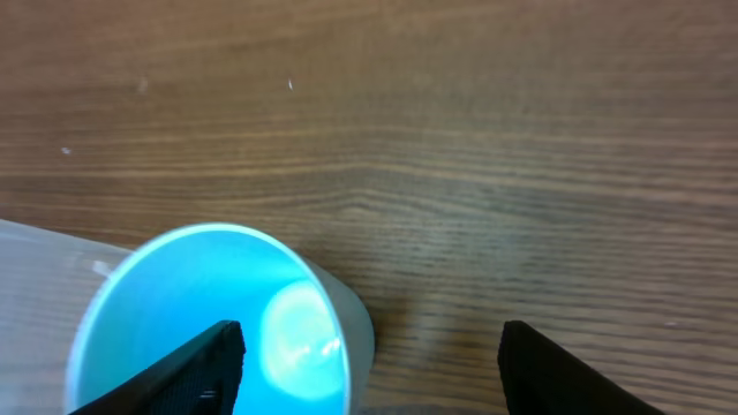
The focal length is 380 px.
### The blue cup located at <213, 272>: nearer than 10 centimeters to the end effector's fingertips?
Yep

